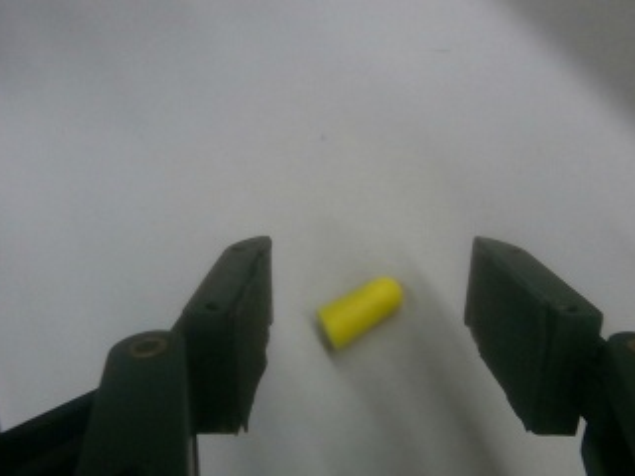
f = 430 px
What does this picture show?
A small yellow cylinder with a rounded end lies on a plain pale surface between the two dark jaws of a gripper.

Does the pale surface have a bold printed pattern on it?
No, it looks plain, with only a few faint specks or marks.

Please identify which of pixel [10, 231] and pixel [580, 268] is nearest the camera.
Pixel [580, 268].

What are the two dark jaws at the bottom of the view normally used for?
They are used to grasp and hold objects.

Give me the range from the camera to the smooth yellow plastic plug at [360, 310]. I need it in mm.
Roughly 117 millimeters.

